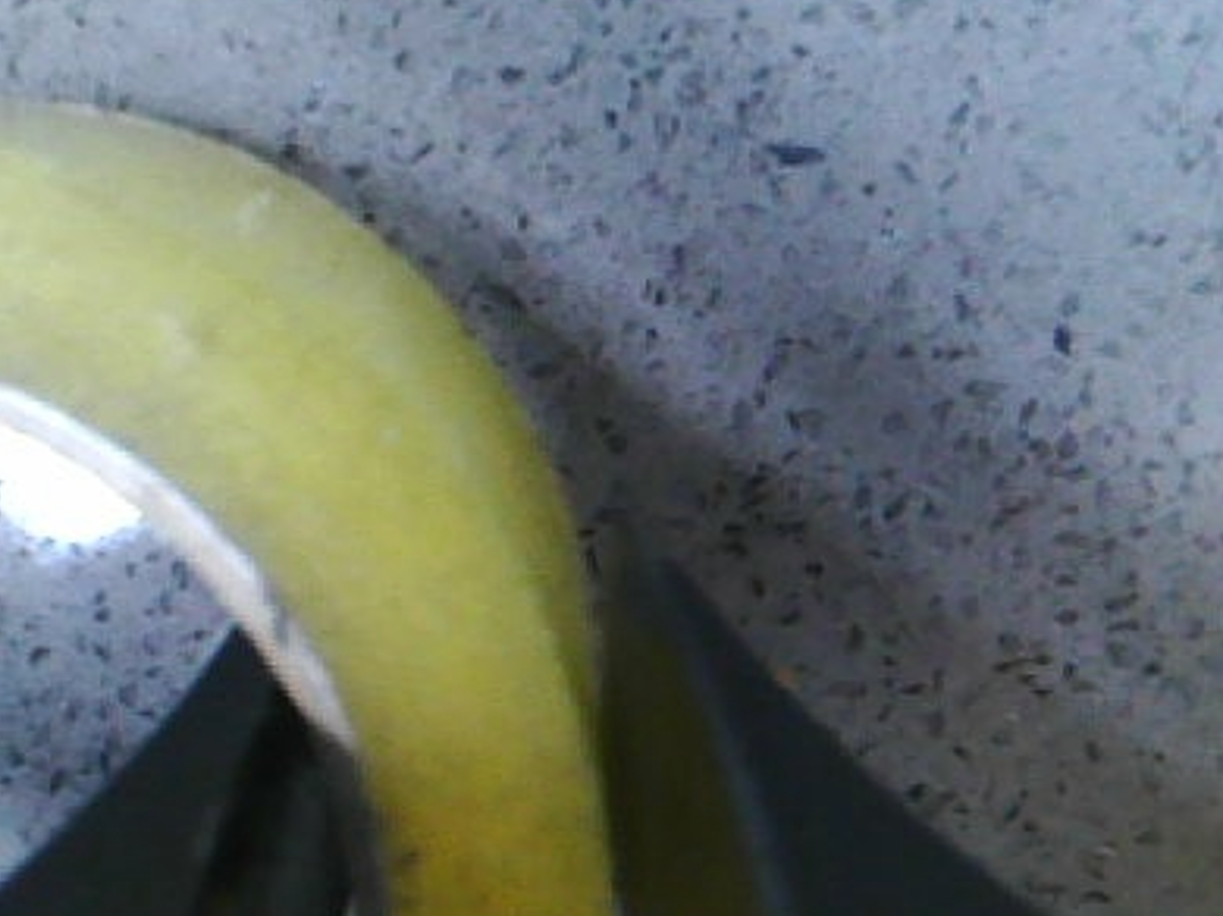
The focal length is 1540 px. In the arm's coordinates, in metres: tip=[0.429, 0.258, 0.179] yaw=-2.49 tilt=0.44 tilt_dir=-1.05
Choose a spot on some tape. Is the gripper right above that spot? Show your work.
Tape: at (120, 287)
Going straight down, the gripper lands at: (481, 691)
Offset right in the picture: about -0.022 m
Offset up in the picture: about 0.029 m
Picture right, in the arm's axes = (cos(yaw), sin(yaw)) = (cos(-2.49), sin(-2.49)) = (-0.795, -0.606)
Picture up, in the arm's axes = (-sin(yaw), cos(yaw)) = (0.606, -0.795)
Move = offset right * picture right + offset up * picture up = -0.022 * (-0.795, -0.606) + 0.029 * (0.606, -0.795) = (0.035, -0.010) m
New position = tip + move = (0.429, 0.258) + (0.035, -0.010) = (0.464, 0.248) m
Distance to move = sqrt(0.035^2 + (-0.010)^2) = 0.036 m
Lined up (within 0.02 m)? 0.036 >= 0.02, so no
